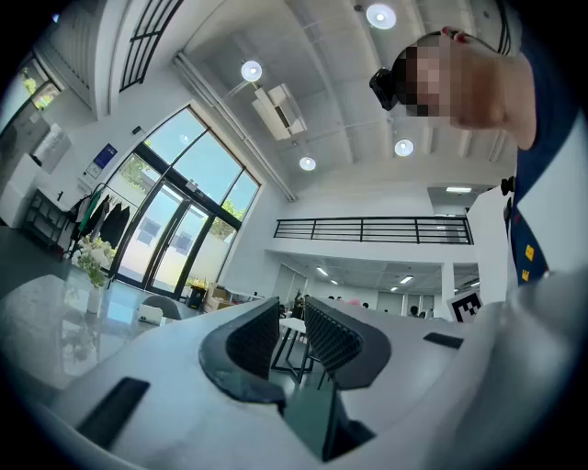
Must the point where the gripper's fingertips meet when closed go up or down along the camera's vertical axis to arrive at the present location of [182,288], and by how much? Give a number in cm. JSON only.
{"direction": "down", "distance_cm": 140.9}

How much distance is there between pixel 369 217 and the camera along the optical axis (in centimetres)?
378.0

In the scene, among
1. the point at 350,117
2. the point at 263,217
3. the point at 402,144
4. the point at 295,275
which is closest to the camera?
the point at 402,144

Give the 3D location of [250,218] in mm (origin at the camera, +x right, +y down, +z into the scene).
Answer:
(-1358, -423, 4443)

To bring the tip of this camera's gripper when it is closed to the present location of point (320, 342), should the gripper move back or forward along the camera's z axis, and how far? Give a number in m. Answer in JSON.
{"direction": "back", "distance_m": 0.031}

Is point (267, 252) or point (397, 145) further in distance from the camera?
point (267, 252)

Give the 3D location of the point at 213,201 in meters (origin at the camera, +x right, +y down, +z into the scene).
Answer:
(-2.191, -0.826, 3.551)

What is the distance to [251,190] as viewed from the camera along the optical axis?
480.4 cm

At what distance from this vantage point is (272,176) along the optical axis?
193.92 inches

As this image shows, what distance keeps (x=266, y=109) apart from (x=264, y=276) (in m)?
5.33

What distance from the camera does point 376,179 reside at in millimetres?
4272

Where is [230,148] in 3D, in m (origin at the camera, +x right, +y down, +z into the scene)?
(-1.932, -2.608, 3.772)

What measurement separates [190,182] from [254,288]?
12.338 ft

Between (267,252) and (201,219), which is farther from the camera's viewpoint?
(267,252)

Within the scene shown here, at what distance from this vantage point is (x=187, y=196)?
2959 millimetres

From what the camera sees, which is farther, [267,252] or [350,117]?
[267,252]

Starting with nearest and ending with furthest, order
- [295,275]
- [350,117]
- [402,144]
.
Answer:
[402,144] < [350,117] < [295,275]

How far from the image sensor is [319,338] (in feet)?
0.27

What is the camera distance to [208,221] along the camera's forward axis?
3463 mm

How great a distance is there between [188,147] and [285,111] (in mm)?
2648

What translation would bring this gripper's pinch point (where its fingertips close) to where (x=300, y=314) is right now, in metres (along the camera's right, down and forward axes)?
(0.403, 3.639, 5.421)

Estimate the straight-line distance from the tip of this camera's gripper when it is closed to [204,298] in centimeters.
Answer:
404.3

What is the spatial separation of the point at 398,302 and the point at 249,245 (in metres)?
7.07

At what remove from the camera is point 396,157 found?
3.87 metres

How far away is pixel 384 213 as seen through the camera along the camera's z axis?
11.862 feet

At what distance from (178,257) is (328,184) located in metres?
5.46

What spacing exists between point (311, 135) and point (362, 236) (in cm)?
367.4
